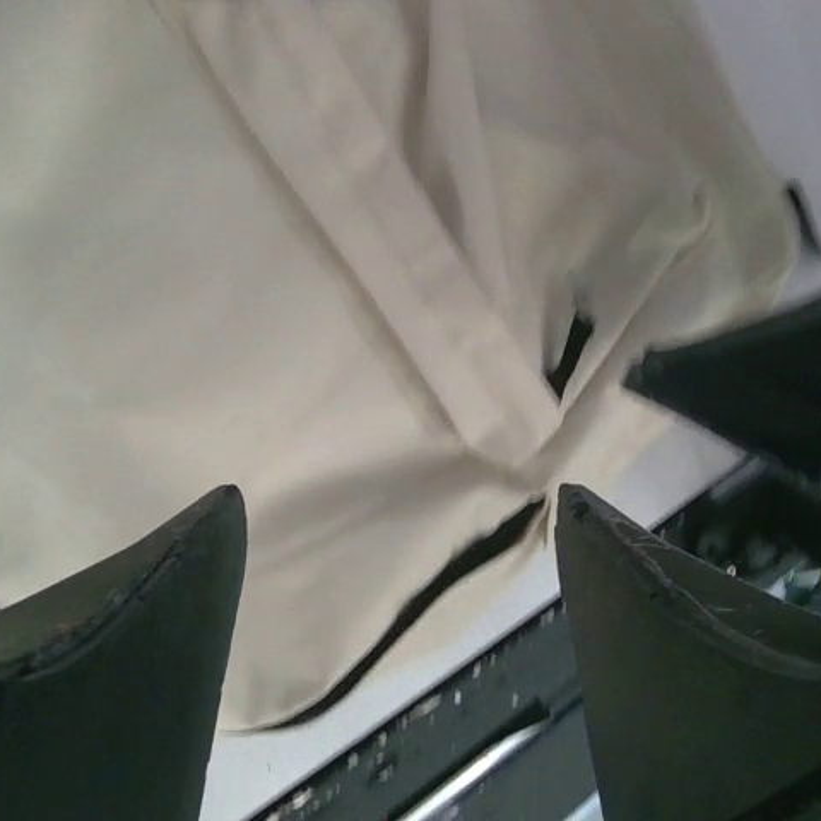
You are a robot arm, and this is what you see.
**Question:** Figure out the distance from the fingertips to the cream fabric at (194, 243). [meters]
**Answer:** 0.177

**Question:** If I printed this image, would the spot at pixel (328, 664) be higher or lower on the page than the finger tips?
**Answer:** lower

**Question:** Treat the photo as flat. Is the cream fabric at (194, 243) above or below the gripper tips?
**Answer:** above

